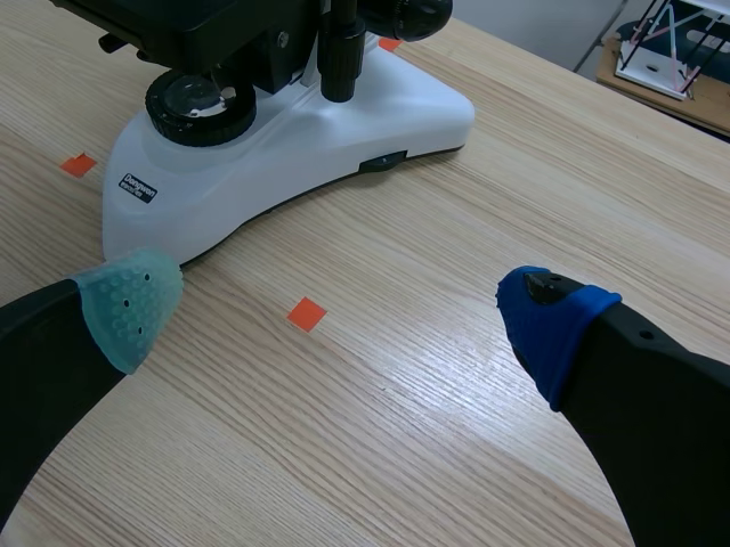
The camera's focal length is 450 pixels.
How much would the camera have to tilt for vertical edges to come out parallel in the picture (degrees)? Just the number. 61
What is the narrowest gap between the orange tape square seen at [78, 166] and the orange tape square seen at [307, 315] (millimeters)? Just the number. 196
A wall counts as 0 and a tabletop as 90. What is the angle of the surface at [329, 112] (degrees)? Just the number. 65
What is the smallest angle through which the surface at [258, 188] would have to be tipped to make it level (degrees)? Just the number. 87
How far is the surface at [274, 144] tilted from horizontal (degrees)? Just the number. 45
